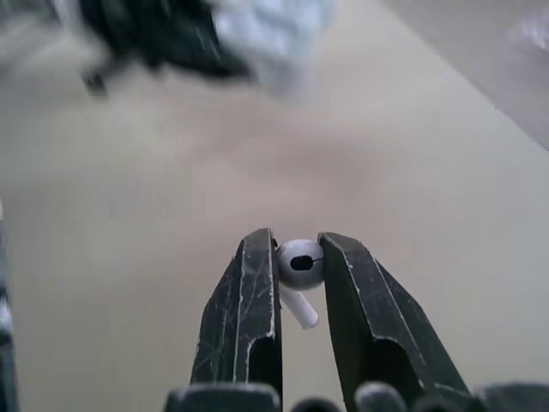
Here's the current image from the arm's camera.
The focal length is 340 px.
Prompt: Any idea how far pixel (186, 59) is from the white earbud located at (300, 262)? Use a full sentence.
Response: As the crow flies, pixel (186, 59) to the white earbud located at (300, 262) is 12.1 centimetres.

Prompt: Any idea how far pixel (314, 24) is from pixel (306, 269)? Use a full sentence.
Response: As the crow flies, pixel (314, 24) to pixel (306, 269) is 11.5 centimetres.

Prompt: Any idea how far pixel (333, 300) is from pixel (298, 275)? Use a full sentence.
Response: As the crow flies, pixel (333, 300) to pixel (298, 275) is 1.3 centimetres.

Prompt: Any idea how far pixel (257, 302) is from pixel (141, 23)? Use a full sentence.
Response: As the crow flies, pixel (257, 302) to pixel (141, 23) is 16.5 centimetres.

